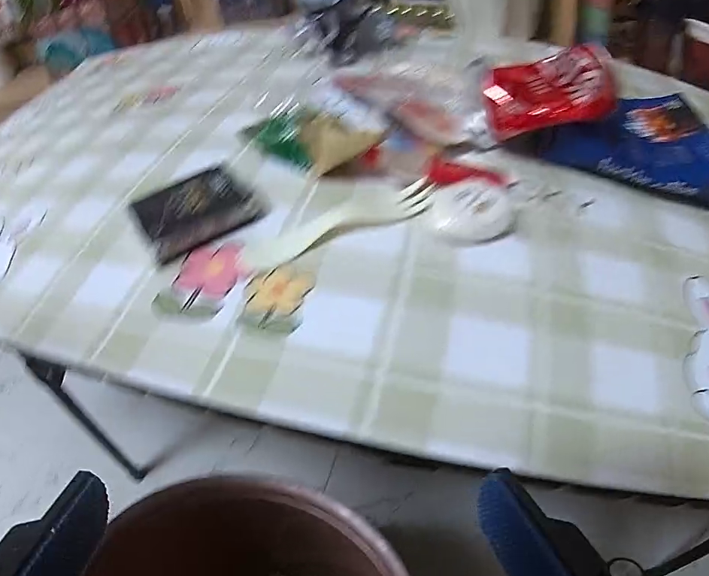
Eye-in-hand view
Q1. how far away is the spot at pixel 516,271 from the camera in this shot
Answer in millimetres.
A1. ~220 mm

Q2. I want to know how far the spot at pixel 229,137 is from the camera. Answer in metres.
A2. ~0.336 m

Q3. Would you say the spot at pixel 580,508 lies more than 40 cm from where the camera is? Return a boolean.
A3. true

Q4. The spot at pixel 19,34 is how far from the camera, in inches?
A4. ~35.6 in

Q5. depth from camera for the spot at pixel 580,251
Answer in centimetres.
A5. ~23.0 cm

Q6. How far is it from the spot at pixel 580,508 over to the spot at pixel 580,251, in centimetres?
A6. ~53.1 cm

